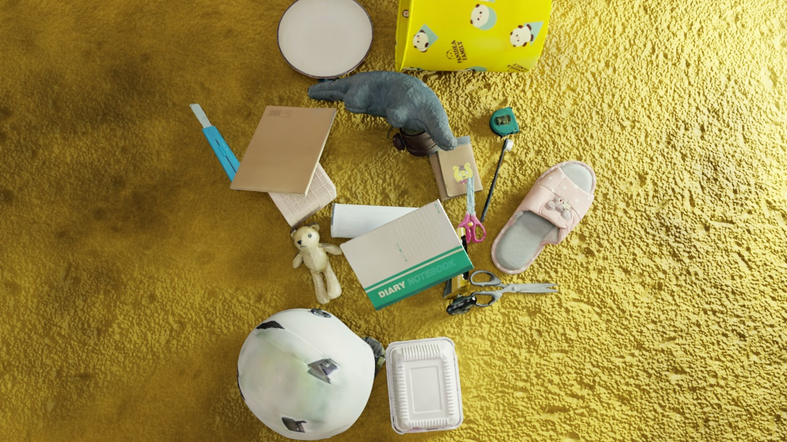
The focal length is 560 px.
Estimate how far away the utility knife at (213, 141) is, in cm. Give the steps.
Opposite edges: (193, 103), (235, 174)
True size across the view: about 16.5 cm
Size in pixels = sqrt((235 - 193)^2 + (174 - 103)^2) = 82 px
Distance from the camera = focal length * true size / size in pixels = 560 * 16.5 / 82 = 112.7 cm
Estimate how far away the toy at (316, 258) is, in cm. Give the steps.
Opposite edges: (293, 228), (341, 294)
True size across the view: about 15.6 cm
Size in pixels = sqrt((341 - 293)^2 + (294 - 228)^2) = 82 px
Distance from the camera = focal length * true size / size in pixels = 560 * 15.6 / 82 = 106.5 cm
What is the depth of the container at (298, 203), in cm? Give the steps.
Opposite edges: (279, 211), (329, 177)
True size across the view: about 11.5 cm
Size in pixels = sqrt((329 - 279)^2 + (211 - 177)^2) = 60 px
Distance from the camera = focal length * true size / size in pixels = 560 * 11.5 / 60 = 107.3 cm
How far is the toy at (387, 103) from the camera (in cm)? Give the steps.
Opposite edges: (309, 86), (457, 145)
True size across the view: about 29.8 cm
Size in pixels = sqrt((457 - 309)^2 + (145 - 86)^2) = 159 px
Distance from the camera = focal length * true size / size in pixels = 560 * 29.8 / 159 = 105.0 cm
